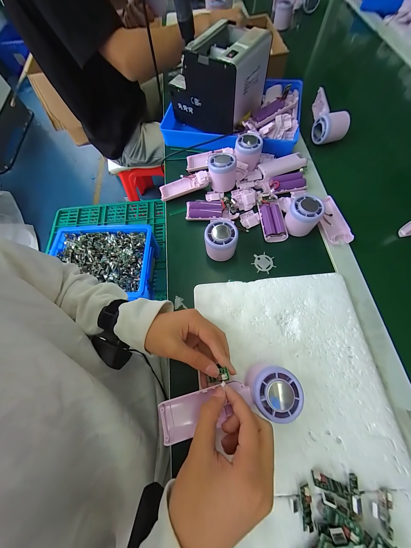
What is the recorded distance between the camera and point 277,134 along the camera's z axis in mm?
416

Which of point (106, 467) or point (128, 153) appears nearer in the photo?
point (106, 467)

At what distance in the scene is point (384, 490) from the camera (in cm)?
21.8

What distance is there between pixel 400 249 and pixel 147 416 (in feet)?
1.831

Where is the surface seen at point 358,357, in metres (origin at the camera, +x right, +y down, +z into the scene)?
(0.219, 0.119, 0.274)

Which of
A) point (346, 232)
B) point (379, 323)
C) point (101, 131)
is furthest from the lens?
point (101, 131)

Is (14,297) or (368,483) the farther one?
(368,483)

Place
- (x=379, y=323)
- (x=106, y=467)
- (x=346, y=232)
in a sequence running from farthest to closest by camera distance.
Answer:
(x=346, y=232), (x=379, y=323), (x=106, y=467)

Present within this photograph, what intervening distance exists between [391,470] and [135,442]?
320 mm

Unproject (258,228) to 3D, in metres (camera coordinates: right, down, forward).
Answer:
(0.104, -0.089, 0.374)

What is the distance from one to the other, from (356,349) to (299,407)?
137 mm

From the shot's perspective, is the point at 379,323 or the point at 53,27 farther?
the point at 53,27

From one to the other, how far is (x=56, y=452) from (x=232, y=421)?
0.567 ft

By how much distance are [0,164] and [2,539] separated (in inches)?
82.03

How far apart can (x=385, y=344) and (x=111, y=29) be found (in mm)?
819

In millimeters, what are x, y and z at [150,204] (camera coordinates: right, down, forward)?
(-246, -309, 855)

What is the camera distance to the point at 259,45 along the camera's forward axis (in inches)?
13.72

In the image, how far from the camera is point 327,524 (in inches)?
8.20

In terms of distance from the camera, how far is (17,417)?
15.4 cm

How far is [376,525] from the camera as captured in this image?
20.8 cm

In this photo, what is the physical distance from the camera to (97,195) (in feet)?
5.123

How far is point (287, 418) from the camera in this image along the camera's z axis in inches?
8.28

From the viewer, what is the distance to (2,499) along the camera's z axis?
13.8 centimetres
